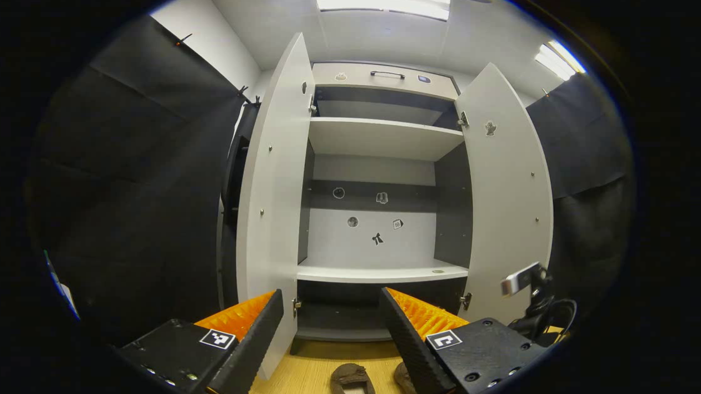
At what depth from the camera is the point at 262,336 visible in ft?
0.260

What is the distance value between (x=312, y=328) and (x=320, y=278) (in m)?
0.188

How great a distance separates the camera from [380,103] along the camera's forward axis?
60.3 cm

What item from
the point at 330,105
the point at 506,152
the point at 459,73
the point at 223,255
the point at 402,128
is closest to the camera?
the point at 506,152

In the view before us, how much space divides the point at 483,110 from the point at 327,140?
1.556 ft

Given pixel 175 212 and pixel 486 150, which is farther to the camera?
pixel 175 212

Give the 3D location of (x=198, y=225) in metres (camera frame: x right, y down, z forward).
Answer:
(-0.731, 0.152, 0.750)

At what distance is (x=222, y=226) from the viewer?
91.6 cm

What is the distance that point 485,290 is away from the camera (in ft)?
1.138

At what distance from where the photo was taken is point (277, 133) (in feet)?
0.850

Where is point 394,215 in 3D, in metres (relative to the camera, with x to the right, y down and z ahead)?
(0.156, 0.072, 0.691)

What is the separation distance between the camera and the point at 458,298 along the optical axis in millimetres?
444

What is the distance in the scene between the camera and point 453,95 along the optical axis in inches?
20.57

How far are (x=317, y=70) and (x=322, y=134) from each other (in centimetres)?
27.3

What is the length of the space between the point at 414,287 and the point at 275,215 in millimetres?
605

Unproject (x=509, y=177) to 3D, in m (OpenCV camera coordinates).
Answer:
(0.348, -0.053, 0.332)

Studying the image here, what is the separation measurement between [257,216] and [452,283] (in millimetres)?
583

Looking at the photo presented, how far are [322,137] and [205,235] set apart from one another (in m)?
0.799

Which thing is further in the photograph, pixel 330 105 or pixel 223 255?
pixel 223 255

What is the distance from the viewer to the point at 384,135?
0.553 meters

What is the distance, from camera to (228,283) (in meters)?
0.876

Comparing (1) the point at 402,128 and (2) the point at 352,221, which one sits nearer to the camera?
(1) the point at 402,128

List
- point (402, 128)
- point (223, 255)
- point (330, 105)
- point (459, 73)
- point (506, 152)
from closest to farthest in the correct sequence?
point (506, 152)
point (402, 128)
point (330, 105)
point (223, 255)
point (459, 73)
